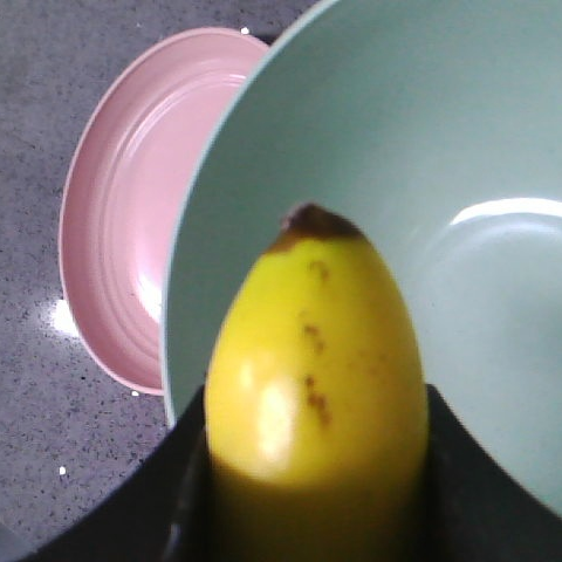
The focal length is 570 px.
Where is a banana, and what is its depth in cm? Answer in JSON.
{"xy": [316, 398], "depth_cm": 7.9}
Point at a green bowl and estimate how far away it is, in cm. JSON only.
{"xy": [491, 135], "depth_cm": 21.2}
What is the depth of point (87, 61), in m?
0.435
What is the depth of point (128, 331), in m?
0.347
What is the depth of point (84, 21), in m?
0.445
